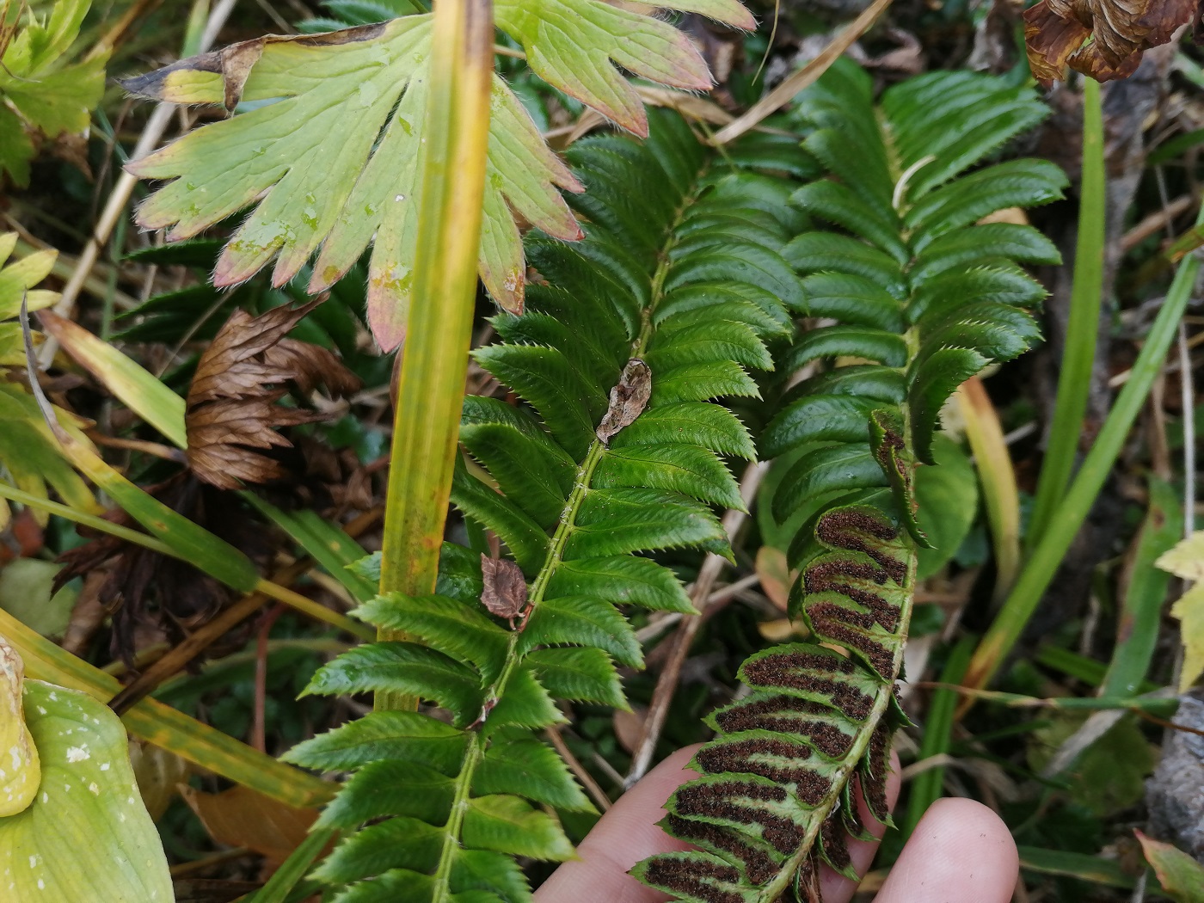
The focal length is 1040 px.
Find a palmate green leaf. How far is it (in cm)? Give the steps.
Position in the image: (345, 168)
Edges: (124, 84), (568, 211)
Apparent size = sqrt((568 - 124)^2 + (211 - 84)^2) = 462 px
Physical size: about 6.7 cm
Depth = focal length * physical size / apparent size = 1040 * 6.7 / 462 = 15.1 cm
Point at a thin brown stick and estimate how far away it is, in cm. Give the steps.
Position in the image: (689, 632)
Edges: (629, 786), (761, 461)
Apparent size = sqrt((761 - 629)^2 + (786 - 461)^2) = 351 px
Physical size: about 6.4 cm
Depth = focal length * physical size / apparent size = 1040 * 6.4 / 351 = 19.0 cm
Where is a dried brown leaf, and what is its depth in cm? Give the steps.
Position in the image: (253, 396)
Edges: (205, 481), (316, 300)
Apparent size = sqrt((316 - 205)^2 + (481 - 300)^2) = 212 px
Physical size: about 3.3 cm
Depth = focal length * physical size / apparent size = 1040 * 3.3 / 212 = 16.2 cm
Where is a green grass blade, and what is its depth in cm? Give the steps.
Position in the image: (1077, 324)
Edges: (1029, 548), (1098, 86)
Apparent size = sqrt((1098 - 1029)^2 + (548 - 86)^2) = 467 px
Physical size: about 8.0 cm
Depth = focal length * physical size / apparent size = 1040 * 8.0 / 467 = 17.8 cm
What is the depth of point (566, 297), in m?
0.16
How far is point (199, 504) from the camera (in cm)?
17.5
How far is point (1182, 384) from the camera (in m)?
0.21
